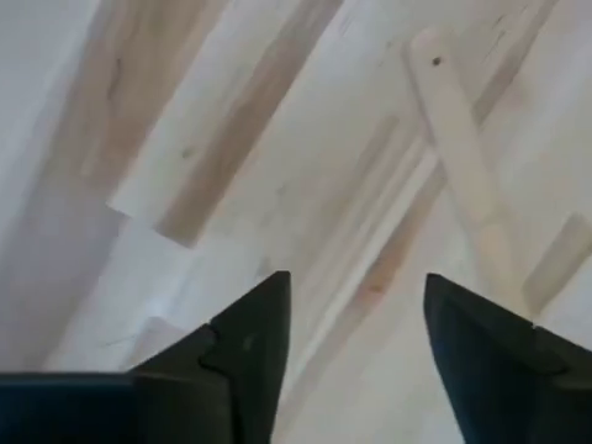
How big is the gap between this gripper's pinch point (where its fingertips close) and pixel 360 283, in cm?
12.4

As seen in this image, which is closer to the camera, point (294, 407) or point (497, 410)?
point (497, 410)

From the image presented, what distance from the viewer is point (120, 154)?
0.198 meters

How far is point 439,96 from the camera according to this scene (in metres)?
0.213

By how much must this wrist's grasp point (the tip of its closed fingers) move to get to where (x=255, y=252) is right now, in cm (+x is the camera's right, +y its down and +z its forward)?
(-3.8, -0.4, 10.8)

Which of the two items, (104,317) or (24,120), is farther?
(104,317)

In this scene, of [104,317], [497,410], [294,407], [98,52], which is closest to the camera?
[497,410]

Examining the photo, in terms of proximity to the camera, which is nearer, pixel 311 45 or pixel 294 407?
pixel 311 45

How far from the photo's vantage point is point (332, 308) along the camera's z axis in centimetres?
23.0

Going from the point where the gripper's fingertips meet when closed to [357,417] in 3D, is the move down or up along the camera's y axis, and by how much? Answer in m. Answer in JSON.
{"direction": "down", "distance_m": 0.103}

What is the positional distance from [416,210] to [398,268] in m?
0.035

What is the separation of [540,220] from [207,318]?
0.207 m

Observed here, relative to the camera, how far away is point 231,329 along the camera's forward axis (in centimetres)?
7.3

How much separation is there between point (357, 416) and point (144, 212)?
17.6 cm

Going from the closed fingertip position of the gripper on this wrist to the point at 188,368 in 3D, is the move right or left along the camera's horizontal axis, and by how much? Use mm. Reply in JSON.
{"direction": "left", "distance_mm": 32}

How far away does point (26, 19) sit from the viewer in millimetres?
181

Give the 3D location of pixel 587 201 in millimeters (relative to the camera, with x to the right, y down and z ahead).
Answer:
(184, -13, 239)

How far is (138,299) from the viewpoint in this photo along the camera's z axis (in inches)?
8.40

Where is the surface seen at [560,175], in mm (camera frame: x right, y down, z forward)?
(161, -28, 233)

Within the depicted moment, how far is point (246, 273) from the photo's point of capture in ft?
0.718

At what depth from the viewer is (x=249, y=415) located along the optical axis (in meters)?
0.069

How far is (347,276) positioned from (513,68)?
0.149 metres

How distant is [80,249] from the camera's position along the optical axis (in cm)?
20.4

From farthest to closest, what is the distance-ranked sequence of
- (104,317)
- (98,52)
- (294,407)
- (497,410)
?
(294,407), (104,317), (98,52), (497,410)

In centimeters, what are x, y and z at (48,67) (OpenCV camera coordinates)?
(-11.2, -7.0, 18.6)

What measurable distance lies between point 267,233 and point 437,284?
0.131 meters

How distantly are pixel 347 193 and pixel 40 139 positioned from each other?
0.151 m
